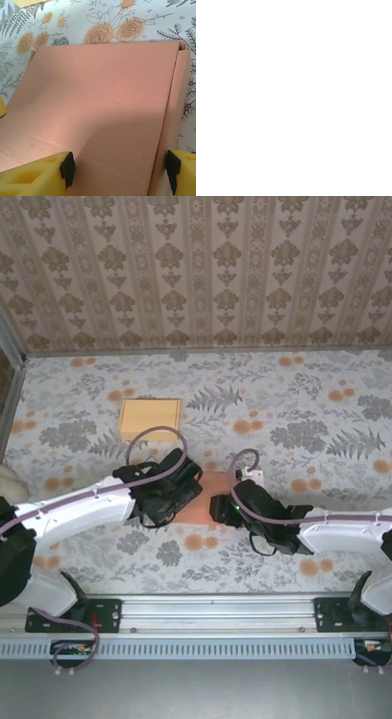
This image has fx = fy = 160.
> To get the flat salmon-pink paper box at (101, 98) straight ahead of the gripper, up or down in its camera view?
up
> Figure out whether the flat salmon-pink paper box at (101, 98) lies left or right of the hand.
left
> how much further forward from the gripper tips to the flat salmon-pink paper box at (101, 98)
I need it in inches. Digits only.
1.2
